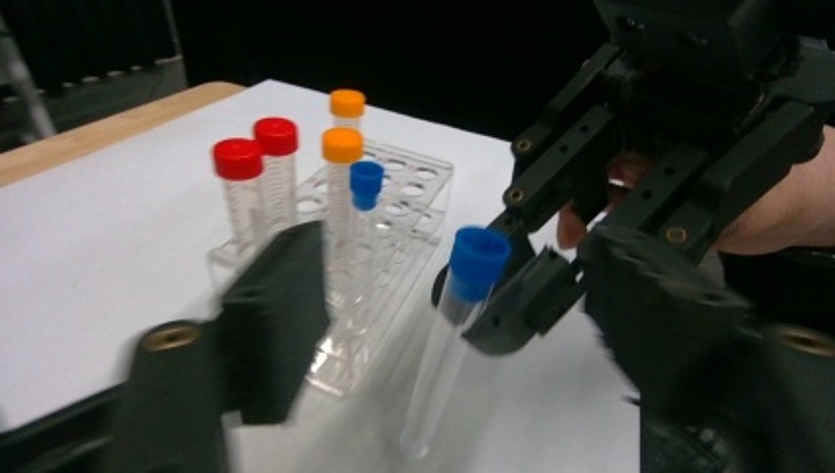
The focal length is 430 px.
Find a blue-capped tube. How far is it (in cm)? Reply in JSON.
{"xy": [483, 245], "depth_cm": 13.1}
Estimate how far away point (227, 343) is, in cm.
7.1
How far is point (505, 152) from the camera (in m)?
0.49
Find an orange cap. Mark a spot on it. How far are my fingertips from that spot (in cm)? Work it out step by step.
Where the fingertips would meet: pixel (453, 265), depth ~ 11.4 cm
Orange cap: pixel (339, 138), depth ~ 21.3 cm
Forward = object depth - fingertip depth = 21.3 - 11.4 = 9.9 cm
Right of the fingertips ~ -4.8 cm
Down from the fingertips ~ -5.6 cm
Total distance = sqrt(forward**2 + right**2 + down**2) = sqrt(9.9**2 + (-4.8)**2 + (-5.6)**2) = 12.3 cm
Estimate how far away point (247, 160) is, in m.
0.18
